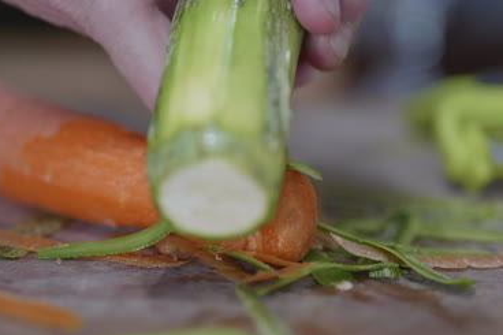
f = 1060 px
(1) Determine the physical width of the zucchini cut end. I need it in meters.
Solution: 0.031 m
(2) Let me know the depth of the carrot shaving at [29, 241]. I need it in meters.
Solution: 0.352 m
